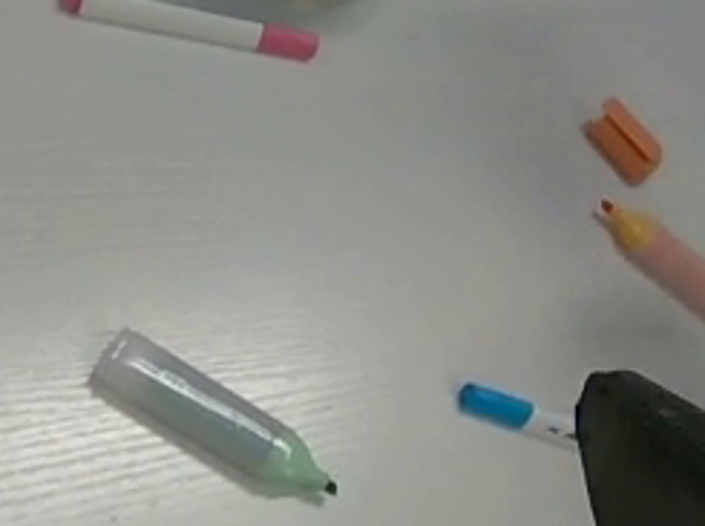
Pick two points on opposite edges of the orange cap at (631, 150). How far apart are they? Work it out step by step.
Physical span ≈ 3.9 cm
Endpoints: (599, 119), (652, 171)
Apparent span = √((652 − 599)² + (171 − 119)²) = 74 px
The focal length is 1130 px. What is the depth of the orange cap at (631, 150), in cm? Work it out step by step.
Distance = focal length × physical span / apparent span = 1130 × 3.9 / 74 = 59.6 cm
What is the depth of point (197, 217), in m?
0.468
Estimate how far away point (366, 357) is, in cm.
47.1
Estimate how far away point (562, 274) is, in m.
0.541
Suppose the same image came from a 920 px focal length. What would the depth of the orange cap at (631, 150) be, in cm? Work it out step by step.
Distance = focal length × physical span / apparent span = 920 × 3.9 / 74 = 48.5 cm
